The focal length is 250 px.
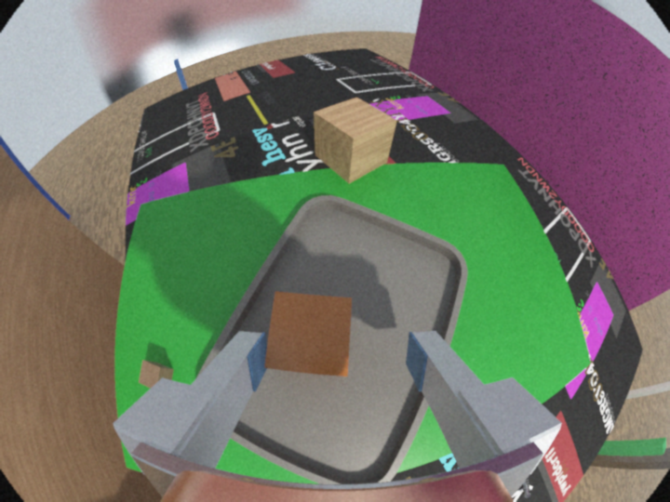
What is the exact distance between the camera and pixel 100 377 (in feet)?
1.05

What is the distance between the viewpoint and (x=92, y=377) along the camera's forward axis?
0.964ft

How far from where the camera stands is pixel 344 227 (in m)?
0.20

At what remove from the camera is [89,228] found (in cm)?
121.9

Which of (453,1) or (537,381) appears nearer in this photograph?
(537,381)

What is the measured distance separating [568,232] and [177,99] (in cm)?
63.7

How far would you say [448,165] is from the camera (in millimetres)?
243

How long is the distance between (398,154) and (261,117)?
0.18 meters

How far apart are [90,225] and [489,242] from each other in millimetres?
2258

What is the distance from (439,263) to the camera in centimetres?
18.3

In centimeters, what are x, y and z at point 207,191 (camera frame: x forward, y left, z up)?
(21.7, 12.5, 5.8)

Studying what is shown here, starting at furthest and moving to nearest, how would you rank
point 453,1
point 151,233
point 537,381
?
1. point 453,1
2. point 151,233
3. point 537,381

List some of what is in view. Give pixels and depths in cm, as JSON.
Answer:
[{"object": "tray", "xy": [386, 307], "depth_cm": 16.7}, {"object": "block", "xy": [309, 334], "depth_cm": 11.8}, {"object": "cube", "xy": [154, 373], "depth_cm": 12.2}]

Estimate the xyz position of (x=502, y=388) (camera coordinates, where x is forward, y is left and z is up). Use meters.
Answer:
(0.061, -0.055, -0.046)

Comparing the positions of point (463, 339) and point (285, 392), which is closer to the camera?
point (285, 392)

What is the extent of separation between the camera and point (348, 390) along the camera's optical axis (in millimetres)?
140

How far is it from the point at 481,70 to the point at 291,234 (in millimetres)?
553

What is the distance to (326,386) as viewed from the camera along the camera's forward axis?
14.1cm
